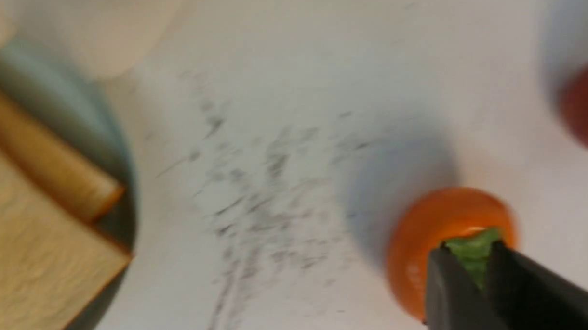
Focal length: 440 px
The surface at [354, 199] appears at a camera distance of 31.9 cm.
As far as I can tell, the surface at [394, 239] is 27.5 cm from the camera.
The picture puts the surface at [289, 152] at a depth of 30.5 cm.
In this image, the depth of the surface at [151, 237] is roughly 28.4 cm.
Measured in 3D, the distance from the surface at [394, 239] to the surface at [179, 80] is 17.1 cm.
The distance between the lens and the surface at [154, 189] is 28.3 cm.
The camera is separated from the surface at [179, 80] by 28.3 cm.
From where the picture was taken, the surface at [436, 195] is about 28.1 cm away.
